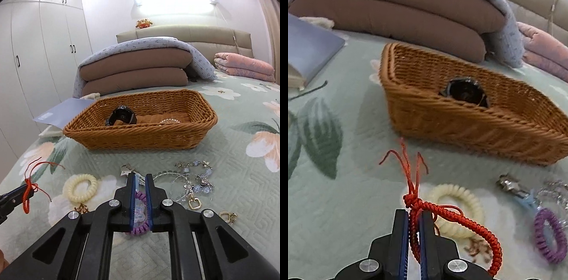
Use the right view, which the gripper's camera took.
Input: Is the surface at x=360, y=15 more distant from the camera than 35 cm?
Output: Yes.
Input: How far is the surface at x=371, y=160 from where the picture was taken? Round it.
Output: 22 cm.
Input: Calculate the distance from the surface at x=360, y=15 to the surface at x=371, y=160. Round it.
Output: 54 cm.
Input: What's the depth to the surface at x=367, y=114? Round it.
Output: 29 cm.
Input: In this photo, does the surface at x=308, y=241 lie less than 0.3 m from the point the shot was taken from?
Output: Yes.
